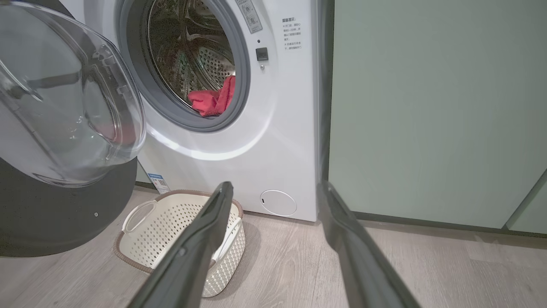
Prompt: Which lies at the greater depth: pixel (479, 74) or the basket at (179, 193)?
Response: I'd go with the basket at (179, 193).

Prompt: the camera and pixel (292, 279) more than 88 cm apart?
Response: No.

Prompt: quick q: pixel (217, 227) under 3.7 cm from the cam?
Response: No.

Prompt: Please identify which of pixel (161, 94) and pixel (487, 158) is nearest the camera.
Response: That would be pixel (487, 158).

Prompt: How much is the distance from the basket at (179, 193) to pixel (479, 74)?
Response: Around 76.0 cm.

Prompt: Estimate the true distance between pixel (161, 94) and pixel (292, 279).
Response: Straight line: 63.8 cm.

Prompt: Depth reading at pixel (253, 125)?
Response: Looks like 52.6 cm.

